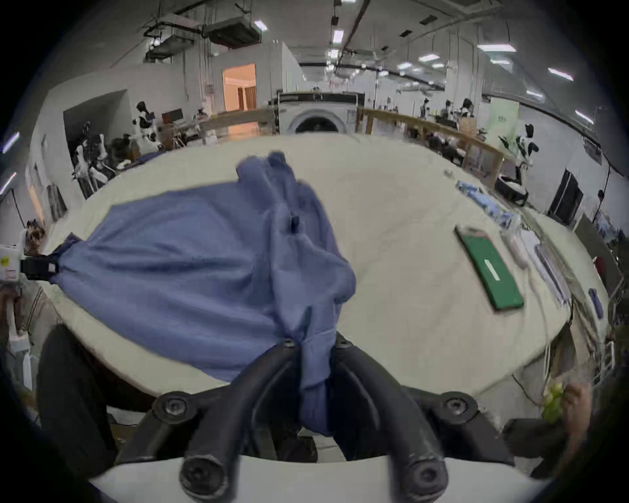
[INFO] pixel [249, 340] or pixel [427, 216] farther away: Pixel [427, 216].
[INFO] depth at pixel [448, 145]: 276.2 cm.
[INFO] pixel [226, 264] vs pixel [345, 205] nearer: Pixel [226, 264].
